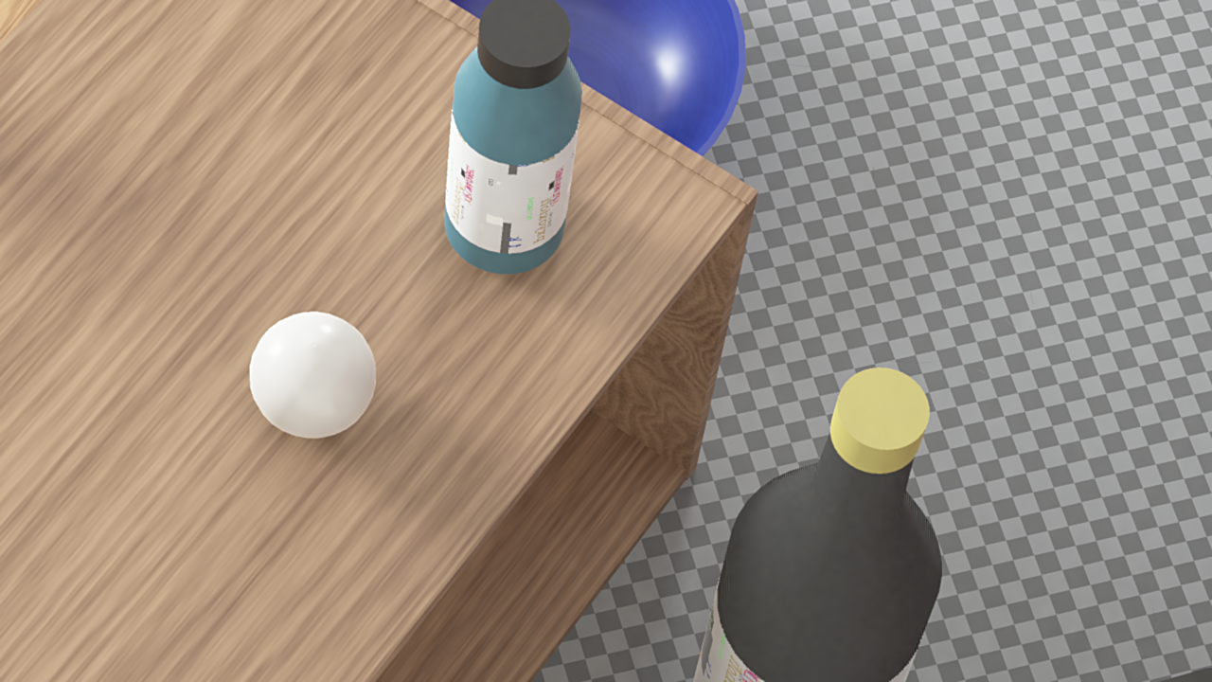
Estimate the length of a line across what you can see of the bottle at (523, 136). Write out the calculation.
Physical size ≈ 4.2 cm
Edges: (451, 130), (576, 141)
Size in pixels = sqrt((576 - 451)^2 + (141 - 130)^2) = 125 px
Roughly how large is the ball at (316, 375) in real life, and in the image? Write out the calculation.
Physical size ≈ 4.2 cm
Edges: (250, 375), (375, 375)
Size in pixels = 375 - 250 = 125 px
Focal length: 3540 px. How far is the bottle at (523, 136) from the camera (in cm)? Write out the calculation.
Distance = focal length * physical size / size in pixels = 3540 * 4.2 / 125 = 118.9 cm
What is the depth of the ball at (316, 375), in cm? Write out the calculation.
Distance = focal length * physical size / size in pixels = 3540 * 4.2 / 125 = 118.9 cm
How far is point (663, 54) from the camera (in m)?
1.549
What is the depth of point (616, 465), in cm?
145.7
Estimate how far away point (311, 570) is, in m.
1.188
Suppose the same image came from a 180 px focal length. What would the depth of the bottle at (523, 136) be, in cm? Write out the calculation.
Distance = focal length * physical size / size in pixels = 180 * 4.2 / 125 = 6.0 cm
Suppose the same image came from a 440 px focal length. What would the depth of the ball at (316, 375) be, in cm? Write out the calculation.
Distance = focal length * physical size / size in pixels = 440 * 4.2 / 125 = 14.8 cm
